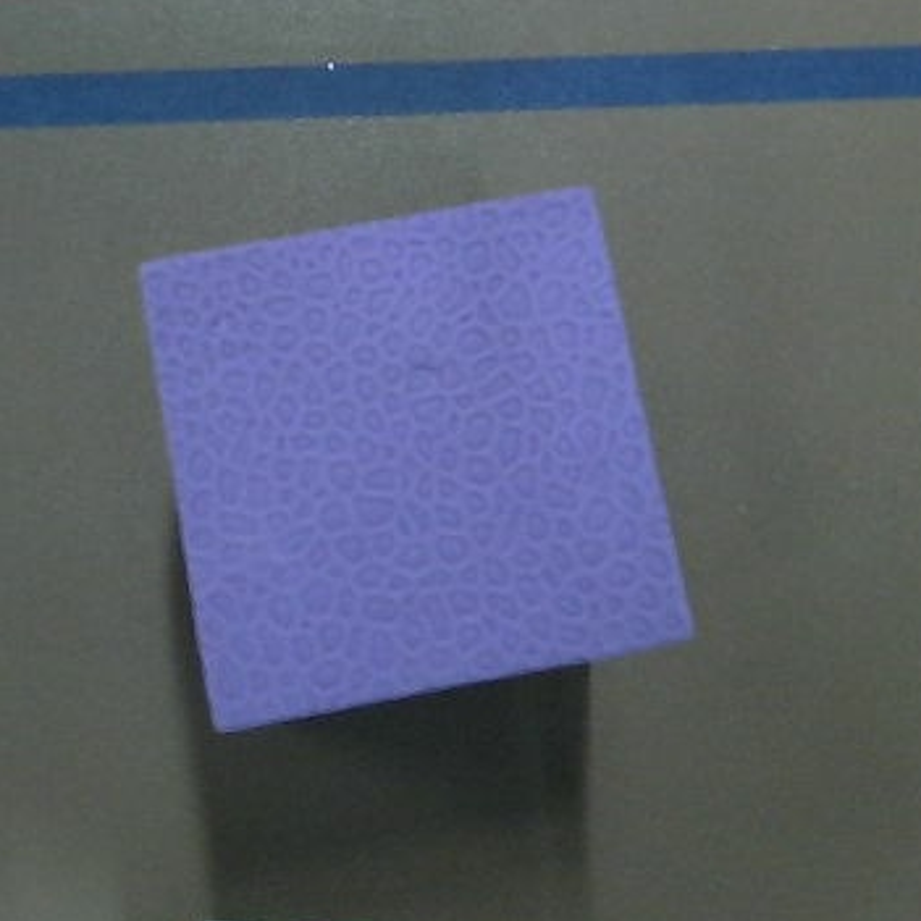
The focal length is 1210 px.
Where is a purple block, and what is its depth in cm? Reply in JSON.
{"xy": [410, 444], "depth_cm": 15.3}
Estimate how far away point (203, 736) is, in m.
0.208
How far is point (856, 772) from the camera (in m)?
0.210
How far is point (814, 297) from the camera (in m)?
0.220
